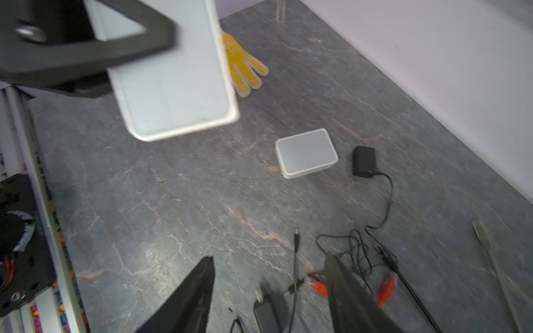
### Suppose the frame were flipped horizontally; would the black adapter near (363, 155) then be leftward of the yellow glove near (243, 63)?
yes

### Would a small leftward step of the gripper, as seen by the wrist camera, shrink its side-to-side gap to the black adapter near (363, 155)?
no

